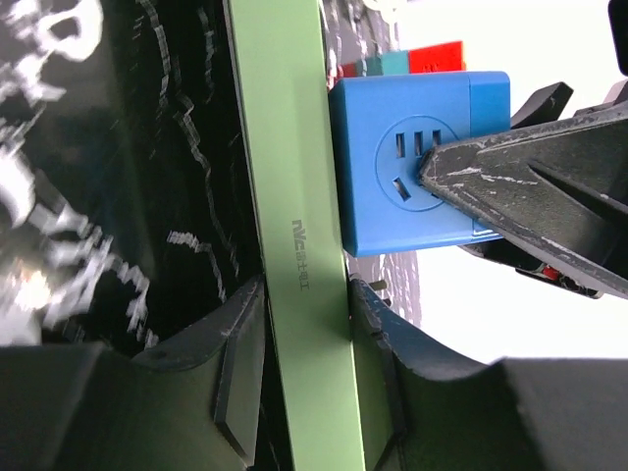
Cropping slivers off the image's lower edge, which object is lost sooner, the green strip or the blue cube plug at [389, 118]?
the blue cube plug

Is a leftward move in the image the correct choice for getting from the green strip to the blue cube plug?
no

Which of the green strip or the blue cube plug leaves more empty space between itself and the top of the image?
the blue cube plug

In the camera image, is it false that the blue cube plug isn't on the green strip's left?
no

